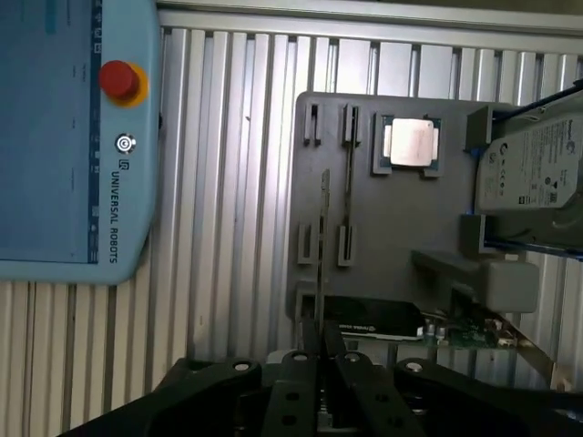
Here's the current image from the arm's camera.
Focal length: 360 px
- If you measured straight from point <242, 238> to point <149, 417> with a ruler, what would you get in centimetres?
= 27.4
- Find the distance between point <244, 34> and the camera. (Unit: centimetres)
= 34.5
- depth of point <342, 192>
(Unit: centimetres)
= 33.7
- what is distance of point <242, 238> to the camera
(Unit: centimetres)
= 34.9
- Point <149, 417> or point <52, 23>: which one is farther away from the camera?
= point <52, 23>
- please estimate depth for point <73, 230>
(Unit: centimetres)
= 31.2
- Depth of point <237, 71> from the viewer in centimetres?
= 34.6
